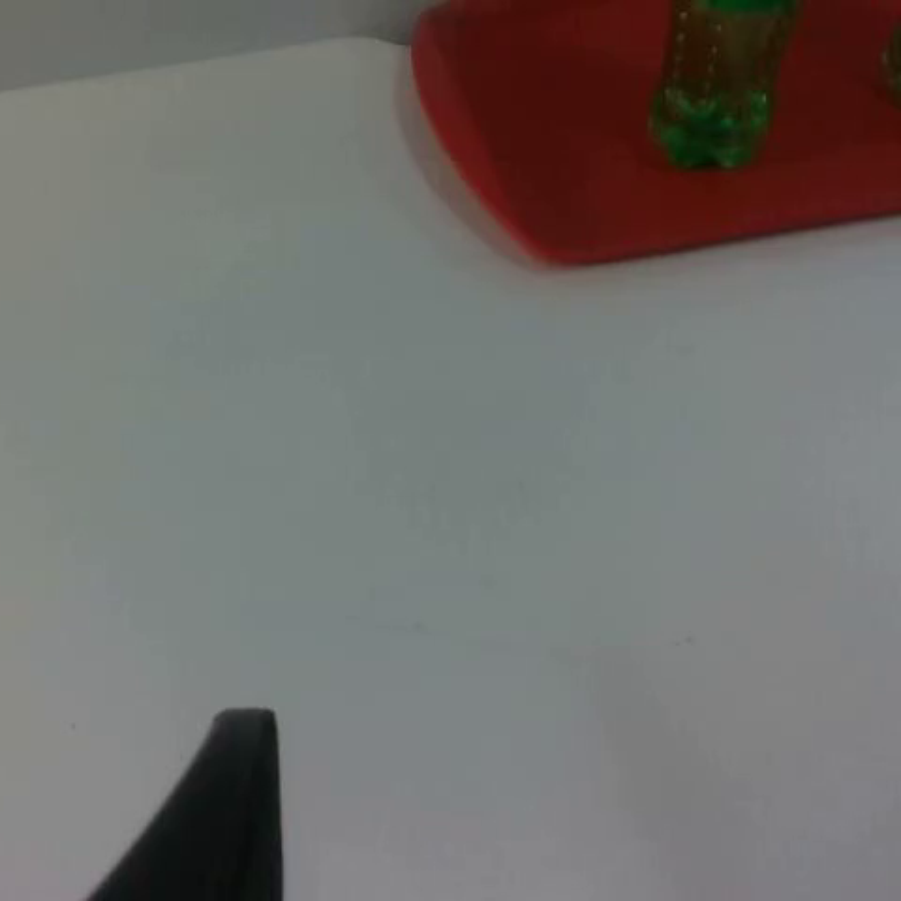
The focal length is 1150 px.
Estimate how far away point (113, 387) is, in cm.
56.0
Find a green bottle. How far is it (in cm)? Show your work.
Location: (710, 107)
Edge pixels: (664, 70), (773, 90)
Apparent size = sqrt((773 - 664)**2 + (90 - 70)**2) = 111 px
Real size ~ 5.8 cm
Distance from the camera = focal length * real size / apparent size = 1150 * 5.8 / 111 = 60.1 cm
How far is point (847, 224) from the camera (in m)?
0.616
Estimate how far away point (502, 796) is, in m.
0.419
